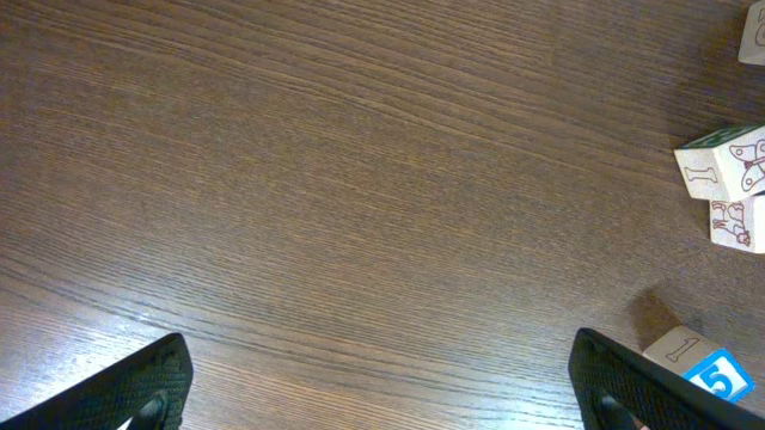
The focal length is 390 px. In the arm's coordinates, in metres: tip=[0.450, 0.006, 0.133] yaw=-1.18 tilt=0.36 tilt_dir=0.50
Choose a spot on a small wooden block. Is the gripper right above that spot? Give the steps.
Small wooden block: pixel (721, 160)
Where the gripper would land: (391, 248)
Error right in the image: about 0.167 m
Error up in the image: about 0.054 m
Image right, in the arm's axes = (cos(yaw), sin(yaw)) = (cos(-1.18), sin(-1.18)) = (0.381, -0.925)
Image up, in the arm's axes = (-sin(yaw), cos(yaw)) = (0.925, 0.381)
Move = error right * image right + error up * image up = 0.167 * (0.381, -0.925) + 0.054 * (0.925, 0.381) = (0.114, -0.134) m
Target = tip + move = (0.450, 0.006) + (0.114, -0.134) = (0.564, -0.128) m
Distance to move = sqrt(0.114^2 + (-0.134)^2) = 0.176 m
Lined up (within 0.02 m)? 0.176 >= 0.02, so no
